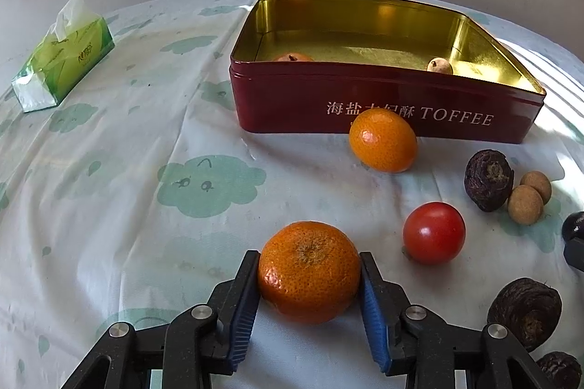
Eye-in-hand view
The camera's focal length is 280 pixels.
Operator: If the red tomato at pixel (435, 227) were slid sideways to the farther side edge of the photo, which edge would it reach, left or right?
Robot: left
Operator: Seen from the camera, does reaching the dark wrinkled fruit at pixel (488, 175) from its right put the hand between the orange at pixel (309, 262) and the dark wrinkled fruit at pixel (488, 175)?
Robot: no
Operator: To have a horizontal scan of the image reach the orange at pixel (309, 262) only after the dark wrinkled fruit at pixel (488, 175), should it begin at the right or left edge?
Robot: right
